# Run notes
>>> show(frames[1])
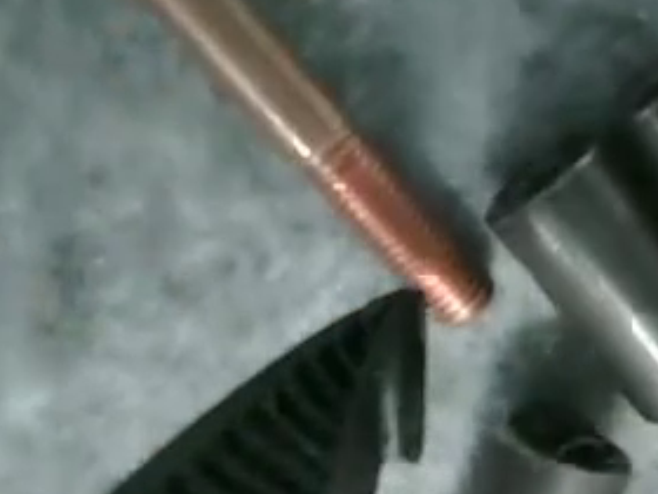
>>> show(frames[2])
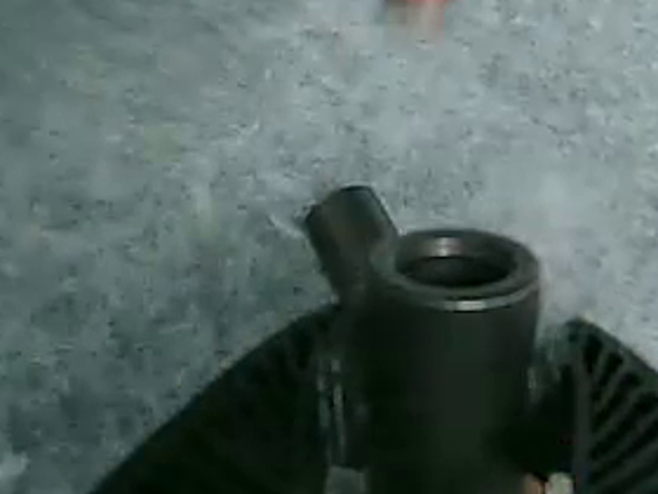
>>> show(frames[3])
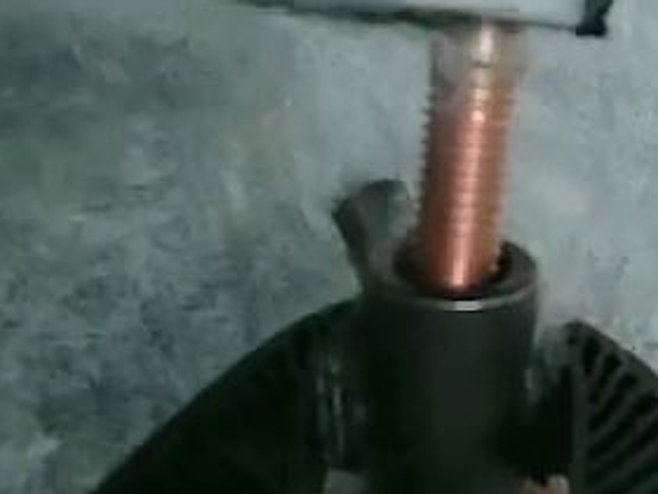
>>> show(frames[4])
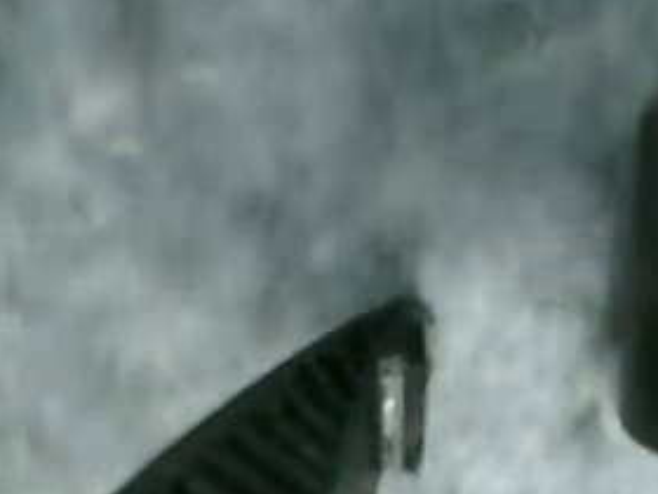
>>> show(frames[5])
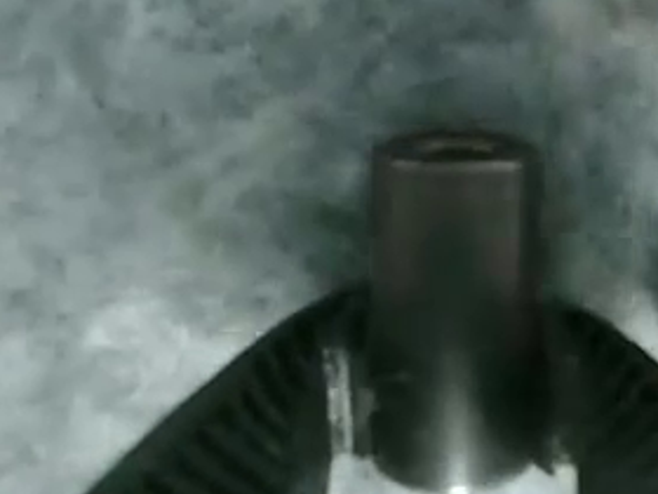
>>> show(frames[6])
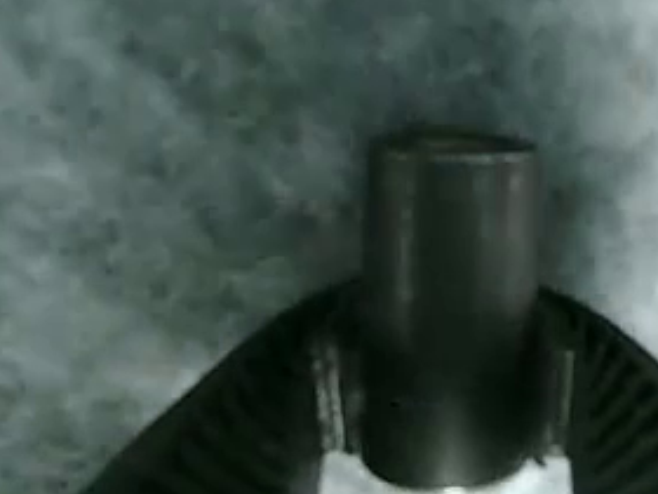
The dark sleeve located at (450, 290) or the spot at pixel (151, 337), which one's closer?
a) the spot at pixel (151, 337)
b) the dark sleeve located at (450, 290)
b
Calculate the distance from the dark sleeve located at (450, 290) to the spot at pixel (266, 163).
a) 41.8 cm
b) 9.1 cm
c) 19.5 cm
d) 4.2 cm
d
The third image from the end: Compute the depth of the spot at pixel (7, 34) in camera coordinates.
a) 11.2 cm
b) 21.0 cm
a
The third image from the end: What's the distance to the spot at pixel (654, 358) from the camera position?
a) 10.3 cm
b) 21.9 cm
a
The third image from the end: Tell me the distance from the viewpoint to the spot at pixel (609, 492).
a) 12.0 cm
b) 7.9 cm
a
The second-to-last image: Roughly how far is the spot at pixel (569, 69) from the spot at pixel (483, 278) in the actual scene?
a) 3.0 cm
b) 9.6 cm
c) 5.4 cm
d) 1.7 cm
a
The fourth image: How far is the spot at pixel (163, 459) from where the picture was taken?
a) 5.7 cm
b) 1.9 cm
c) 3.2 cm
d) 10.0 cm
d
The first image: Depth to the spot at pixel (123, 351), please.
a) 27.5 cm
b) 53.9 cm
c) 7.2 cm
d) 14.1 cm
d
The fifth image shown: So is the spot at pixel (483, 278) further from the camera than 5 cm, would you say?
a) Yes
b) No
a
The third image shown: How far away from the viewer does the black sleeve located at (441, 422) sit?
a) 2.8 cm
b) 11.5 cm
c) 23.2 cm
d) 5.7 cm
b
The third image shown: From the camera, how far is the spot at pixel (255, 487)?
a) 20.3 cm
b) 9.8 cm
b
